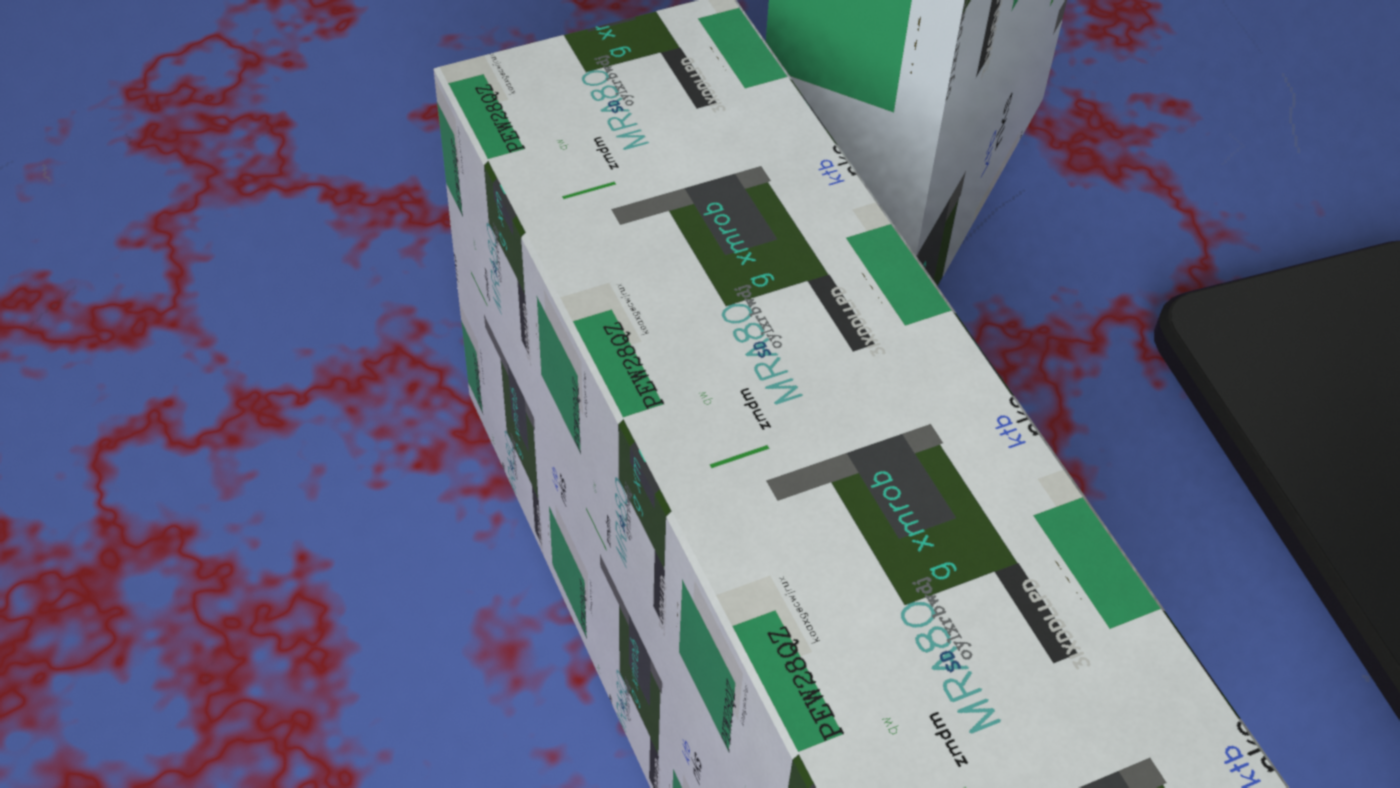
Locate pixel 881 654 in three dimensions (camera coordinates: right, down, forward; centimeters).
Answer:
(2.3, 3.3, 21.9)

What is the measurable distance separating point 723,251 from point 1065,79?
0.187 m

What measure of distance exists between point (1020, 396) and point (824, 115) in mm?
76

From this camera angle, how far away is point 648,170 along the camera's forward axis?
0.892 feet

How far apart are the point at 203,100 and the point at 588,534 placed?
18.0cm

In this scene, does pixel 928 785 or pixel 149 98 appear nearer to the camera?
pixel 928 785

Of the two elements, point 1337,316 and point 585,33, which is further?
point 1337,316

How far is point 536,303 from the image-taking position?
0.267 meters

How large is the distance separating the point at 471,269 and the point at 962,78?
0.309 ft

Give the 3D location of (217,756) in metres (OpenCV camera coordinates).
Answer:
(-0.083, 0.062, 0.302)

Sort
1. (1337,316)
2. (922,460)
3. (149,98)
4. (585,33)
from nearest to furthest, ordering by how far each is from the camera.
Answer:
(922,460), (585,33), (1337,316), (149,98)

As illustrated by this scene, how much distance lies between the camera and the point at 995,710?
21.5 cm

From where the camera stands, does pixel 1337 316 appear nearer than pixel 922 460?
No

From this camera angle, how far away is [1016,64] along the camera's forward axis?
36.1cm

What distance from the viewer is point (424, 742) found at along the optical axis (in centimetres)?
30.5

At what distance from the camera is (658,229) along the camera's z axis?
264 mm

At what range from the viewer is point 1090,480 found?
0.345 metres

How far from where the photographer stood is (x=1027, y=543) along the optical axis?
0.230 m

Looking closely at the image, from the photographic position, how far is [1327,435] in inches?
13.53

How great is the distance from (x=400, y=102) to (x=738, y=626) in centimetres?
22.3

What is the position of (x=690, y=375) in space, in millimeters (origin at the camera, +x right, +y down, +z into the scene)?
(-1, -3, 246)

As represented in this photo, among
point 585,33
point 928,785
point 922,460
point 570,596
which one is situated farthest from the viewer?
point 570,596

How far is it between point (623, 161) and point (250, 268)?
131 millimetres
